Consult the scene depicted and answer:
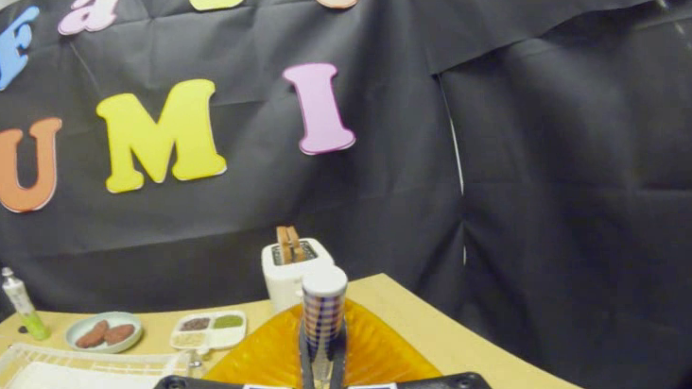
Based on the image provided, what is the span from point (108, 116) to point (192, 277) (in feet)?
1.855

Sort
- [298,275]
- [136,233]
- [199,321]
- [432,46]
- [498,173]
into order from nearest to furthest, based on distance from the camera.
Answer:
[298,275] → [199,321] → [136,233] → [498,173] → [432,46]

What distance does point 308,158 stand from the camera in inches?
32.64

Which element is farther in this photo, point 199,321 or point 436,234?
point 436,234

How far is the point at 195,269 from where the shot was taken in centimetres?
72.0

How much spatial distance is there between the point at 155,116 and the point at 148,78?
5.35 inches

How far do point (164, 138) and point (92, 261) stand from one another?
459mm

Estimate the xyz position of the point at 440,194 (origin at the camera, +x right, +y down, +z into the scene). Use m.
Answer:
(0.295, 0.000, 0.925)

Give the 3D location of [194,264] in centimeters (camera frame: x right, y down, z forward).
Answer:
(-39.9, 22.0, 72.0)

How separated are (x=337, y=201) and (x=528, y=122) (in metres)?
0.579

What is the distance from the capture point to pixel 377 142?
898 millimetres

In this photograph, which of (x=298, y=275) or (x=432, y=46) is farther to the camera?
(x=432, y=46)

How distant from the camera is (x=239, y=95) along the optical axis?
77.1 centimetres

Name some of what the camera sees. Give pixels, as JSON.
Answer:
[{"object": "orange plate", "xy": [372, 350]}]

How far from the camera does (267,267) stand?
511 millimetres

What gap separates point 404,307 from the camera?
0.553 meters

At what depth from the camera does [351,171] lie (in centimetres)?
87.7

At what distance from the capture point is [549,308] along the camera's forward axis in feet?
2.074
